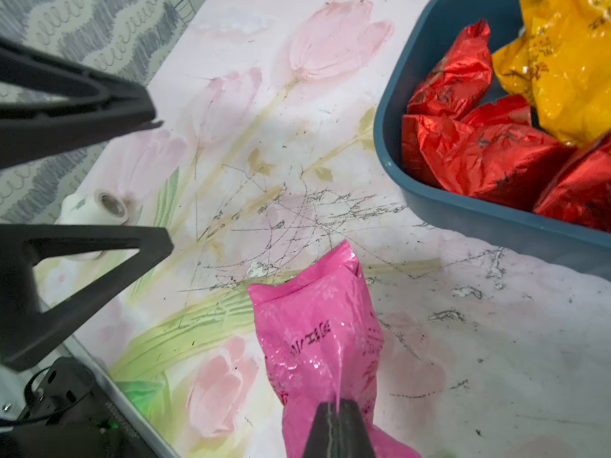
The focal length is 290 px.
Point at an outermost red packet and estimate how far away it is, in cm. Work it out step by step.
Position in the image: (447, 95)
Edges: (439, 61), (483, 95)
Apparent size = sqrt((483 - 439)^2 + (95 - 61)^2) = 56 px
Real size: about 3.6 cm
Distance = focal length * real size / apparent size = 290 * 3.6 / 56 = 18.6 cm
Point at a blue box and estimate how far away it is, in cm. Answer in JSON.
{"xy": [584, 245], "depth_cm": 12.5}
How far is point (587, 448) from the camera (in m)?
0.150
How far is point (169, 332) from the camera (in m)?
0.254
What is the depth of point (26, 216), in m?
0.378
